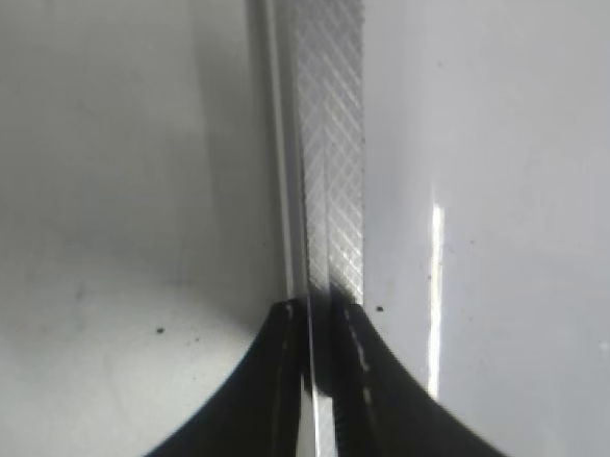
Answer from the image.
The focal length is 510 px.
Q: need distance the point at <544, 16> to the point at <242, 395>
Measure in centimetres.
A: 11.9 centimetres.
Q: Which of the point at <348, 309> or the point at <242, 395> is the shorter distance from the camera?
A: The point at <242, 395>.
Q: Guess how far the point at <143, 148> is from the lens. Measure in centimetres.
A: 10.4 centimetres.
